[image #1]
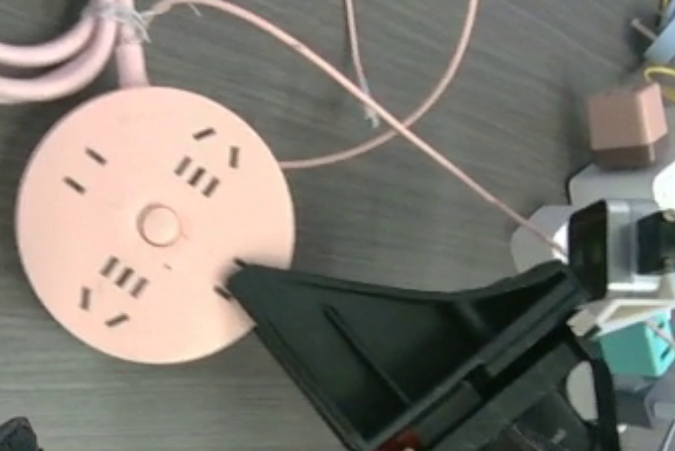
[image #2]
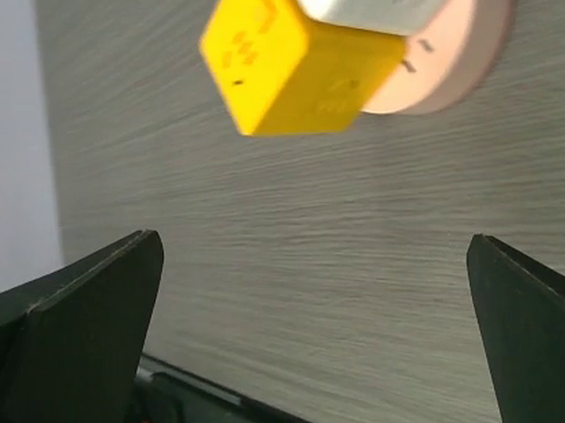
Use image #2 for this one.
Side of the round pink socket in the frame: right.
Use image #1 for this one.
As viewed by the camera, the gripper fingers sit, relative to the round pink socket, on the right.
